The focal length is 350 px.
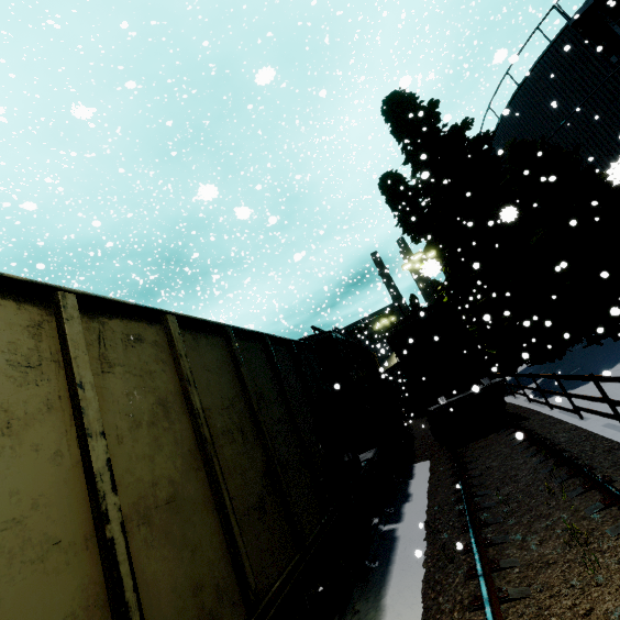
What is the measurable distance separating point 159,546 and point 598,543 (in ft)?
16.8

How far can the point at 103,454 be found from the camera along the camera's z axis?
2423 mm

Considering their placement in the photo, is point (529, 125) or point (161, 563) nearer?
point (161, 563)

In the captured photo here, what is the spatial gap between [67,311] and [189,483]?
5.63 ft

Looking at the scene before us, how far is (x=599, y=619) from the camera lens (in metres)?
3.34

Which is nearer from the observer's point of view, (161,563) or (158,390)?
(161,563)

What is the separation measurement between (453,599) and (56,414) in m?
5.15

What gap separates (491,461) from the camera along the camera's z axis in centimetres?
924

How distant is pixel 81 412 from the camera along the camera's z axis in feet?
7.95

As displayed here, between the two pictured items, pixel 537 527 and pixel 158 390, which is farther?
pixel 537 527

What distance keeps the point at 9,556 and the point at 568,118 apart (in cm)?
2127

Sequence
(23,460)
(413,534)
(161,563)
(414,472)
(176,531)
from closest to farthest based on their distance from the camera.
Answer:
(23,460), (161,563), (176,531), (413,534), (414,472)

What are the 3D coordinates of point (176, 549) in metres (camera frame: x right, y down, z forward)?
(-0.99, 1.77, 2.68)

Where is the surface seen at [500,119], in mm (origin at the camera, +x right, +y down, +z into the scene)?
(10454, -10458, 18712)

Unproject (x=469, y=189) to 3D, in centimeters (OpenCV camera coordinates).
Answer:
(713, -538, 1534)

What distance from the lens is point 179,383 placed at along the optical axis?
11.7 ft

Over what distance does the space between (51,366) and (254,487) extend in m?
2.40

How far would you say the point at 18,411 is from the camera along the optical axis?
7.07 ft

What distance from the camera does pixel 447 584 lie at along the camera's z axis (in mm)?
4976

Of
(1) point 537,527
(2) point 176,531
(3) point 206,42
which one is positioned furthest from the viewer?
(3) point 206,42

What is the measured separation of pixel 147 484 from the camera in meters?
2.72

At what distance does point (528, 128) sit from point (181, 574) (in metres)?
22.0

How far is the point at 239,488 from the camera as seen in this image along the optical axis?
143 inches
